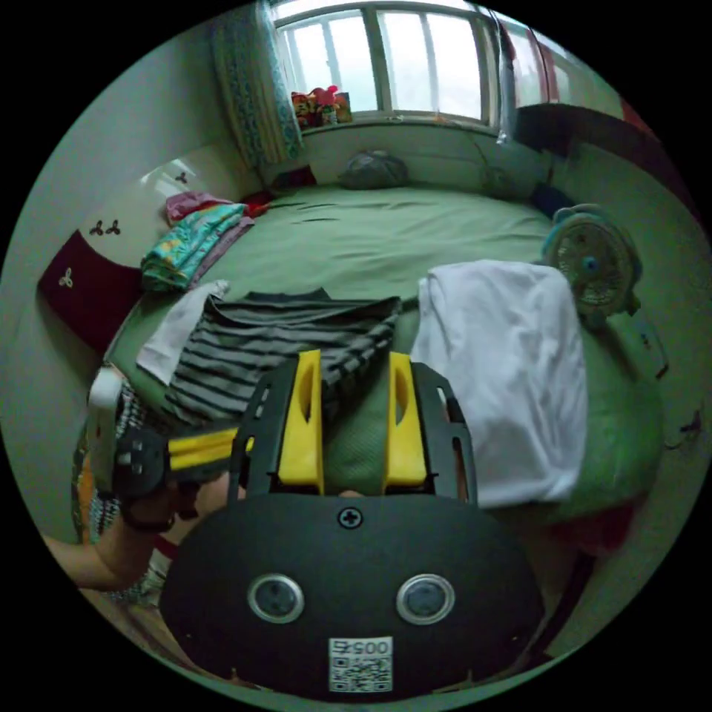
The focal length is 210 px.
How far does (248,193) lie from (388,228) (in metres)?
1.294

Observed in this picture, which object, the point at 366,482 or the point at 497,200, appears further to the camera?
the point at 497,200

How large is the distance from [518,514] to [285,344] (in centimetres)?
53.0

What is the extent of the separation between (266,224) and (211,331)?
740 mm

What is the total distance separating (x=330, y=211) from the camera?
2.694 ft

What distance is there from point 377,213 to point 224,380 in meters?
0.834

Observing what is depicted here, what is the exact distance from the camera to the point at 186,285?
24.58 inches

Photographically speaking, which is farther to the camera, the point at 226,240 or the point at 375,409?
the point at 226,240

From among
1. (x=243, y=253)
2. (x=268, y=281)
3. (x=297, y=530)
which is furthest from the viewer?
(x=243, y=253)

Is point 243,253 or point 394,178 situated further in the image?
point 394,178

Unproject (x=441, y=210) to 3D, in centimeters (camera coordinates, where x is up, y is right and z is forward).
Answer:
(66.5, 37.4, 73.3)

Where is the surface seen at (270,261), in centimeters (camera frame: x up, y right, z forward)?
(33.6, -29.2, 62.1)

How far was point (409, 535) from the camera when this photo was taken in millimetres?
41

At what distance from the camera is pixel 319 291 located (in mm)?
471

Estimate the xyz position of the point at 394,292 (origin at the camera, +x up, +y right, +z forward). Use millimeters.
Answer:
(158, 86, 460)

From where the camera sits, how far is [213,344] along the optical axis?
1.418 feet

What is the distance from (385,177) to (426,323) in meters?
1.226

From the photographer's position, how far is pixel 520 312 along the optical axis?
0.229 metres

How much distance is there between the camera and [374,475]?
27.8 centimetres

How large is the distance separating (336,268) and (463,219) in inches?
23.55

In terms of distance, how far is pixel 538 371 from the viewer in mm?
195

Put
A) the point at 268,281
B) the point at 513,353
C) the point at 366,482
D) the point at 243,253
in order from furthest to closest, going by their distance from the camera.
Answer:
1. the point at 243,253
2. the point at 268,281
3. the point at 366,482
4. the point at 513,353

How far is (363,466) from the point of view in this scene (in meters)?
0.286
